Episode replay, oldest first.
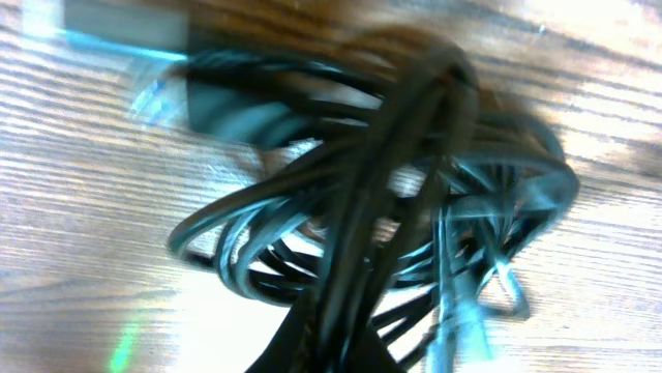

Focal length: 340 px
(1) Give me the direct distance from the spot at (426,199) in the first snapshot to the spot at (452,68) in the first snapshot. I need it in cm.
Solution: 4.0 centimetres
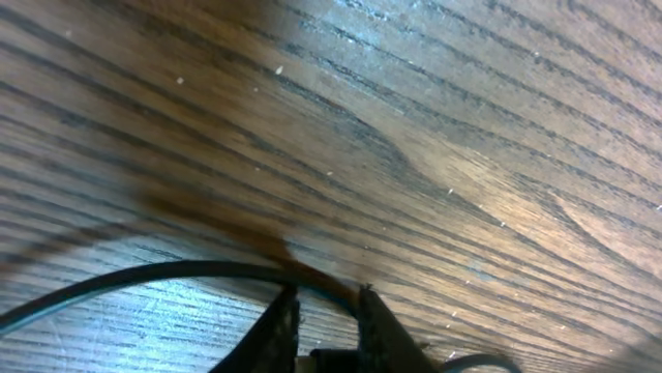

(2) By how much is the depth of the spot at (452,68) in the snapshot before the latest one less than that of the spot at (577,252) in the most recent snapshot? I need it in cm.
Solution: 3.1 centimetres
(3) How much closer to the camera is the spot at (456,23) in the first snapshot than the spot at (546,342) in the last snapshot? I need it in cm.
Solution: 5.7 centimetres
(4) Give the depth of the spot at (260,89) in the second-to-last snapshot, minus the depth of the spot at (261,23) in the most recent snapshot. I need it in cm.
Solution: 2.5 centimetres
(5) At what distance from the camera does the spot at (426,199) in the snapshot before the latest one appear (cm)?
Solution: 10.7 centimetres
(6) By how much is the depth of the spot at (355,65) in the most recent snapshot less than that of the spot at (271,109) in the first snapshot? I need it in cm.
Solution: 2.2 centimetres
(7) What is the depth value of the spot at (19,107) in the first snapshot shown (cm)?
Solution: 9.8 centimetres
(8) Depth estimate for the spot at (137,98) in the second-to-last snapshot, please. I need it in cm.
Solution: 9.4 centimetres
